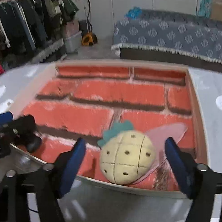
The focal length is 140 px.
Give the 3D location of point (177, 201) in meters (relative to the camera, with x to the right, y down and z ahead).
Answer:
(0.070, 0.101, 0.115)

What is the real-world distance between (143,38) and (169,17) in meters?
1.65

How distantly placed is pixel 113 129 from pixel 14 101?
21.7 centimetres

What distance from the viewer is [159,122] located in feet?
0.65

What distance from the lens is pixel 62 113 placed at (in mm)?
237

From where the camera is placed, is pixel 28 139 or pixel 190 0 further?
pixel 190 0

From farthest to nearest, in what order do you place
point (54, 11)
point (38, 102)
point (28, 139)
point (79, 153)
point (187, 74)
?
point (54, 11)
point (38, 102)
point (187, 74)
point (28, 139)
point (79, 153)

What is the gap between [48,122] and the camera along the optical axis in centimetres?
22.6

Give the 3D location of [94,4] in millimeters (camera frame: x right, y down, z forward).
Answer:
(-443, -2457, 2519)

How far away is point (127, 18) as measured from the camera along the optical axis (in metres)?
1.88

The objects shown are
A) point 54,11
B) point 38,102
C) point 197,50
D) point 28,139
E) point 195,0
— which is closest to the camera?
point 28,139

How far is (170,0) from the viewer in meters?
2.08

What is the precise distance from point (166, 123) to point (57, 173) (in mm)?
166

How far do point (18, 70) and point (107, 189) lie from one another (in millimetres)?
516

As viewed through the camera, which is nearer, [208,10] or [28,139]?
[28,139]

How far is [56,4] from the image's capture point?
1525 millimetres

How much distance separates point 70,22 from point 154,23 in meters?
1.97

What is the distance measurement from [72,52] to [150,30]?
6.311 feet

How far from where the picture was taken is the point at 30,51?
4.501 ft

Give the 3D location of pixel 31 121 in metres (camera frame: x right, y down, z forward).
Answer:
(-0.118, 0.016, 0.181)

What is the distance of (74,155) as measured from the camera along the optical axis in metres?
0.09

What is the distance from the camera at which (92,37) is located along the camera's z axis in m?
2.68

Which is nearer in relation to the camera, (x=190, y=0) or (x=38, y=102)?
(x=38, y=102)
